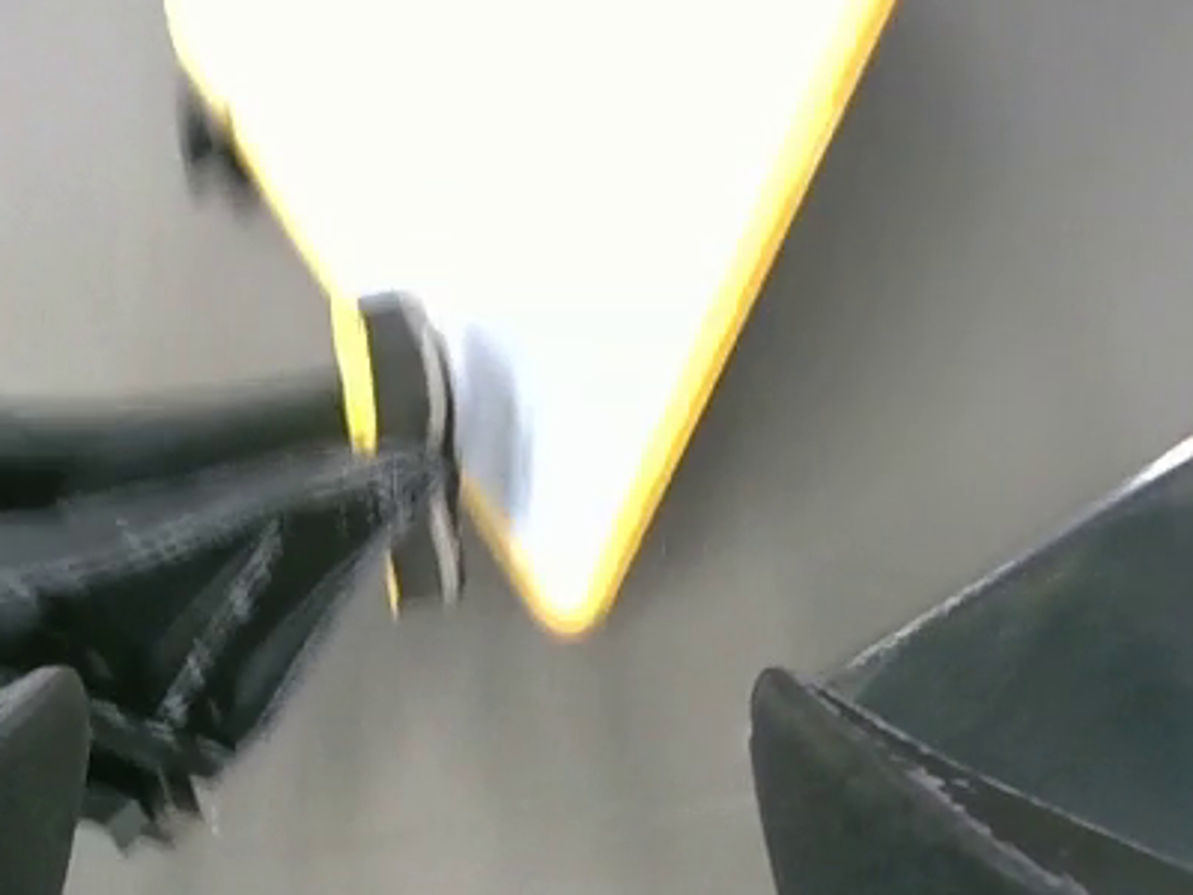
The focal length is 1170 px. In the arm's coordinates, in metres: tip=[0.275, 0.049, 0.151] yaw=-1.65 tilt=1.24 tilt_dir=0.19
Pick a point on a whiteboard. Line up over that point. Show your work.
Whiteboard: at (532, 61)
Where the gripper would land: (812, 766)
Error right in the picture ~ -0.015 m
Error up in the picture ~ 0.134 m
Picture right, in the arm's axes = (cos(yaw), sin(yaw)) = (cos(-1.65), sin(-1.65)) = (-0.079, -0.997)
Picture up, in the arm's axes = (-sin(yaw), cos(yaw)) = (0.997, -0.079)
Move = error right * picture right + error up * picture up = -0.015 * (-0.079, -0.997) + 0.134 * (0.997, -0.079) = (0.135, 0.004) m
Target = tip + move = (0.275, 0.049) + (0.135, 0.004) = (0.410, 0.053) m
Length of the move = sqrt(0.135**2 + 0.004**2) = 0.135 m
Lined up before moving (within 0.02 m)? 0.135 >= 0.02, so no
